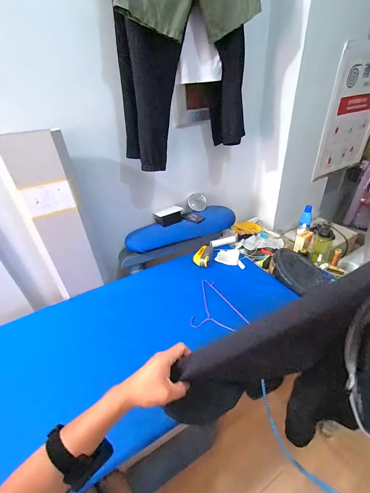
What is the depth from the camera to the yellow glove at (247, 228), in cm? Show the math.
Edges: (231, 228), (262, 227)
Actual size across the view ≈ 23.0 cm
Apparent size = √((262 − 231)² + (228 − 227)²) = 31 px
Focal length ≈ 230 px
Distance from the camera = focal length × actual size / apparent size = 230 × 23.0 / 31 = 170.6 cm
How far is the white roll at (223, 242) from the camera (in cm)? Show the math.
Edges: (209, 244), (236, 239)
Actual size across the view ≈ 17.6 cm
Apparent size = √((236 − 209)² + (244 − 239)²) = 27 px
Distance from the camera = focal length × actual size / apparent size = 230 × 17.6 / 27 = 149.9 cm
